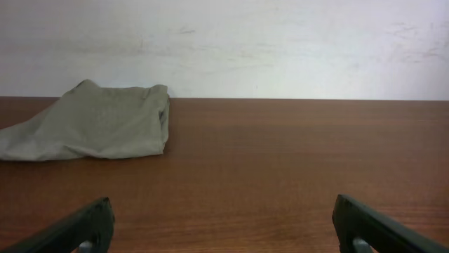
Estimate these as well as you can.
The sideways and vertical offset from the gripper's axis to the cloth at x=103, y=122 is 24.9 centimetres to the left and 12.5 centimetres down.
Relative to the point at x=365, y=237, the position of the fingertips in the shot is higher.
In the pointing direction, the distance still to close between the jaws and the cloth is 35.0 centimetres.
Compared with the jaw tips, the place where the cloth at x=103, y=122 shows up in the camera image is higher.
